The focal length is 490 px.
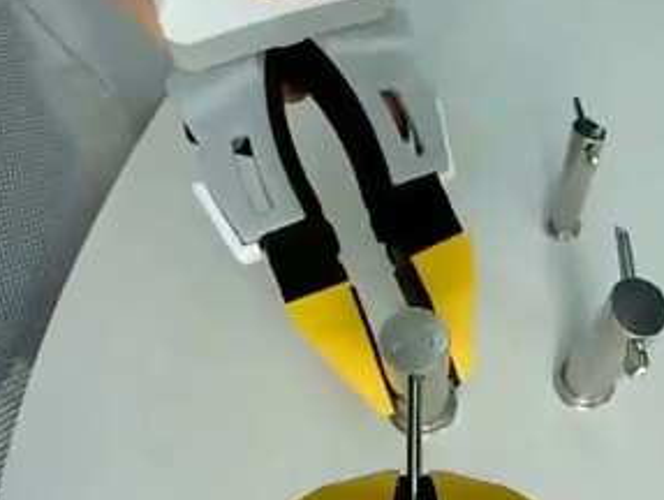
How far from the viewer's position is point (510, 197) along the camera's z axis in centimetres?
22.7

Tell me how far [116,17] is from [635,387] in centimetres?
40.1

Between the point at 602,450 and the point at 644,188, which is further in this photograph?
the point at 644,188

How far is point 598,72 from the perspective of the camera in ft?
0.897

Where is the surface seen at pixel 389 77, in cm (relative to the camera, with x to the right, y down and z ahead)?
(1.9, -5.8, 15.8)

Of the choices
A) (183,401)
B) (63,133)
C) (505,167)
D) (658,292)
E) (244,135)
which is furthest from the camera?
(63,133)

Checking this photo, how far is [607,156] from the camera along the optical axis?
9.13 inches

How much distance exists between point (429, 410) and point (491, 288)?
70 mm

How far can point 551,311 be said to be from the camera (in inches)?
7.47

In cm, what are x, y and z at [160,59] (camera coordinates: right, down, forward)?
(-13.8, -15.0, 35.2)

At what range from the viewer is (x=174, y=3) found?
116 mm

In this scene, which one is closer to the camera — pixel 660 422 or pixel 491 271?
pixel 660 422

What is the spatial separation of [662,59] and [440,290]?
0.918 ft

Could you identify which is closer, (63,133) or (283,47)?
(283,47)

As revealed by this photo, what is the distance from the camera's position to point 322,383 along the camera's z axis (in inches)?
7.55

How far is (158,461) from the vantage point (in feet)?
0.601

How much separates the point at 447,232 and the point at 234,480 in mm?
124

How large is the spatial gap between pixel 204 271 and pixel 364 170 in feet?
0.353

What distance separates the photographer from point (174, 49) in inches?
5.28

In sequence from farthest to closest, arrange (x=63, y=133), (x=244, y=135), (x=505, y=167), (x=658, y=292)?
1. (x=63, y=133)
2. (x=505, y=167)
3. (x=244, y=135)
4. (x=658, y=292)

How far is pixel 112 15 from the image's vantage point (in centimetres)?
31.7

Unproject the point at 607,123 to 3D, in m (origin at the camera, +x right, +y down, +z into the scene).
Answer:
(0.158, -0.075, 0.246)

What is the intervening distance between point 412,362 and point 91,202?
28.3 centimetres
